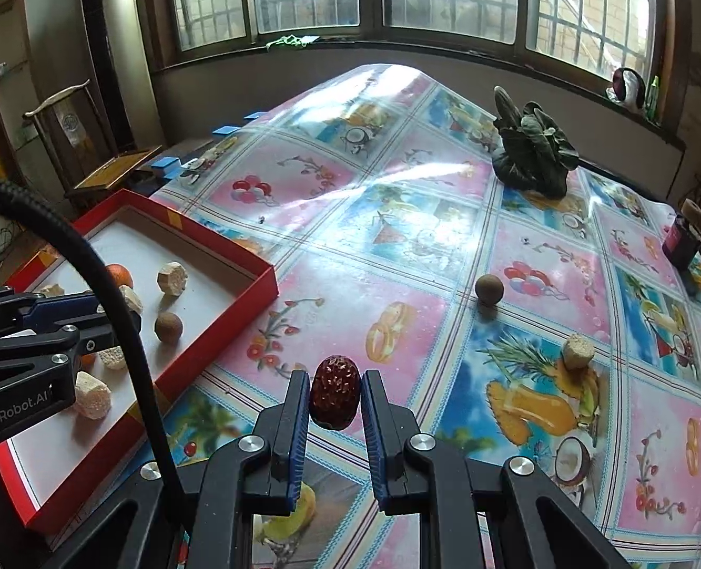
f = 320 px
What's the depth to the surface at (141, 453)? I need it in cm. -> The surface at (141, 453) is at a depth of 15.1cm.
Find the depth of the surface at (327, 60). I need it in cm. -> Along the camera's viewing axis, the surface at (327, 60) is 113.5cm out.
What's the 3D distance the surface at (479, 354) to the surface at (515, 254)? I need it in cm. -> The surface at (515, 254) lies at a distance from the surface at (479, 354) of about 12.3cm.
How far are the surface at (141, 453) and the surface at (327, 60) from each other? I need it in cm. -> The straight-line distance between the surface at (141, 453) and the surface at (327, 60) is 144.5cm.
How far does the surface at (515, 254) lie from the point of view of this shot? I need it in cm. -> In camera coordinates, the surface at (515, 254) has a depth of 27.7cm.
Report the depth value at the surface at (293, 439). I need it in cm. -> In camera coordinates, the surface at (293, 439) has a depth of 8.0cm.
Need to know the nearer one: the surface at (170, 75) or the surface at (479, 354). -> Depth-wise, of the surface at (170, 75) and the surface at (479, 354), the nearer is the surface at (479, 354).
